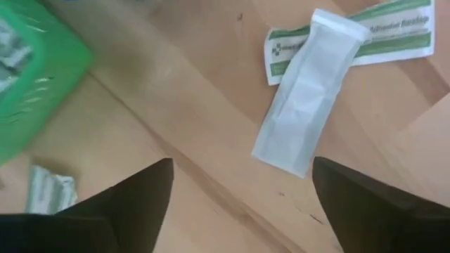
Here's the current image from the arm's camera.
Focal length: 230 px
Operator: How much more forward travel do the fingers need to be level with the plain white packet @ (320, 62), in cm? Just the number.
Robot: 3.5
Operator: Left/right offset of the white-and-green packet @ (399, 20) with respect to the end effector, in cm?
Robot: right 8.2
Operator: I'm the arm. In my wrist camera, how far is the plain white packet @ (320, 62) above or below where I'm pointing, in cm?
Robot: up 4.5
Operator: How far should I advance the hand so its fingertips are level with the white-and-green packet @ (399, 20), in cm? Just the number.
Robot: 3.7
Operator: What's the sideways correction so the jaws line up with the plain white packet @ (320, 62), in cm?
Robot: right 4.3
Operator: The white-and-green packet @ (399, 20): how far above or below the gripper axis, as the wrist camera sees it, in cm?
Robot: up 6.7
